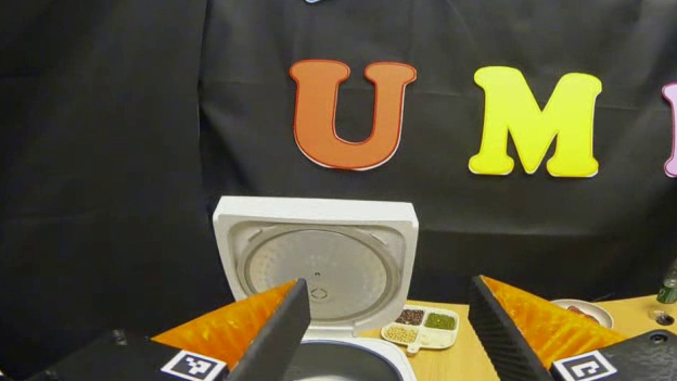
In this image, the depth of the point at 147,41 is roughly 25.9 inches.
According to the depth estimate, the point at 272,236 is 14.9 inches from the camera.
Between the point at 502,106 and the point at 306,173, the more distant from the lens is the point at 306,173.
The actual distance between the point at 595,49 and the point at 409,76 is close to 18.6 inches.
